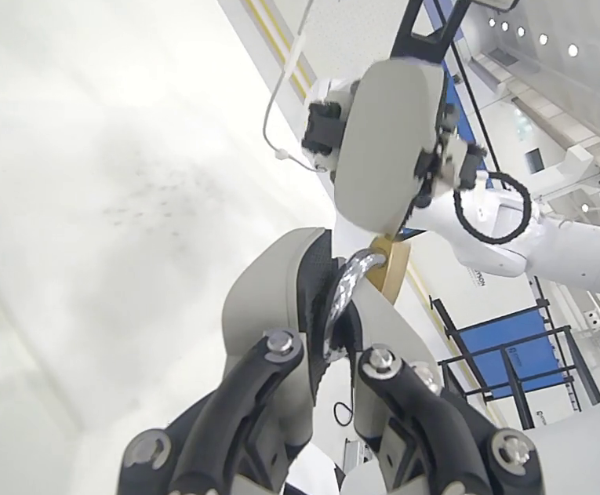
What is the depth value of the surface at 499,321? 4058mm
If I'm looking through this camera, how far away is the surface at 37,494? 184mm
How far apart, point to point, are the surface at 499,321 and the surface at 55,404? 4612mm
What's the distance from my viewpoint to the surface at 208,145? 424mm
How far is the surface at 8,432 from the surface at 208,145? 315mm
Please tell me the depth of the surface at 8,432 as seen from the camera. 186mm
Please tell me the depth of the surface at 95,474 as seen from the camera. 210mm
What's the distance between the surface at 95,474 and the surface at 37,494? 31mm
